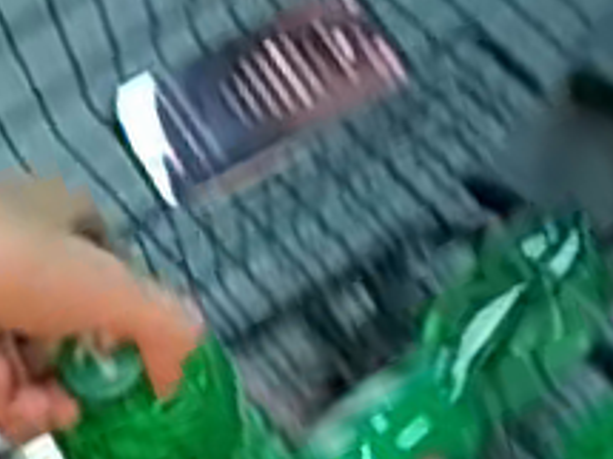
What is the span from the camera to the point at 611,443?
69.1 cm

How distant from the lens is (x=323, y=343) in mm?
891

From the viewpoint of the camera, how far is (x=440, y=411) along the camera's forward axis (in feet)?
2.65

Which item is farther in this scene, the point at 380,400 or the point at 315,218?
the point at 315,218

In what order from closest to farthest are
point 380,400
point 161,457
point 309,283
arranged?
point 161,457 < point 380,400 < point 309,283

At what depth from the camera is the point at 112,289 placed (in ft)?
1.62

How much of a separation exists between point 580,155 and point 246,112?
0.18 m

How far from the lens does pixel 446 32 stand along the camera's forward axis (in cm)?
96.0

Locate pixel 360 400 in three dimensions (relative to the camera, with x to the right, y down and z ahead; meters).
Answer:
(0.024, 0.080, 0.800)

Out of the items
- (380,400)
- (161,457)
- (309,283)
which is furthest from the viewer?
(309,283)

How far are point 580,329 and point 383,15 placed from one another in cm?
22.1

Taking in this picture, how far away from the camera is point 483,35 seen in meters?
0.96

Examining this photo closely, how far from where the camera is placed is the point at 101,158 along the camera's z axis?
3.050 ft

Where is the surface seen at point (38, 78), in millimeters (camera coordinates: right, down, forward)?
(-138, -78, 860)

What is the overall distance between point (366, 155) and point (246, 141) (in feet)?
0.21

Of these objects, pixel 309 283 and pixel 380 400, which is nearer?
pixel 380 400

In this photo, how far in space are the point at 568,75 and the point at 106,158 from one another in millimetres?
255

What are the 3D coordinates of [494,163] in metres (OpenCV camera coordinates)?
(0.099, -0.035, 0.924)

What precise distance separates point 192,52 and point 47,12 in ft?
0.44

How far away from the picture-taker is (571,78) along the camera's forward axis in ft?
3.07

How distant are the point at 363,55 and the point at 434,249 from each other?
0.11 metres

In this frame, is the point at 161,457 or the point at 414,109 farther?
the point at 414,109

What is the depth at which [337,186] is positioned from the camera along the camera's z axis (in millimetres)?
919
